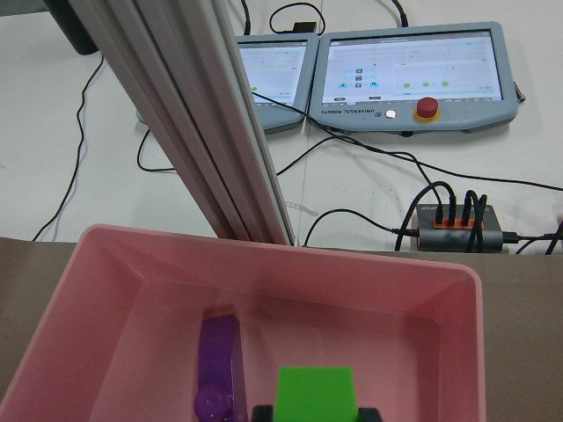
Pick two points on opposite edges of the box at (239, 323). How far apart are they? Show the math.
Real size ≈ 32.5 cm
Opposite edges: (40, 323), (481, 323)
Size in pixels = 481 - 40 = 441 px
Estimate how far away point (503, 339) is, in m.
0.352
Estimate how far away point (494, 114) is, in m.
0.573
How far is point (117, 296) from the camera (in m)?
0.400
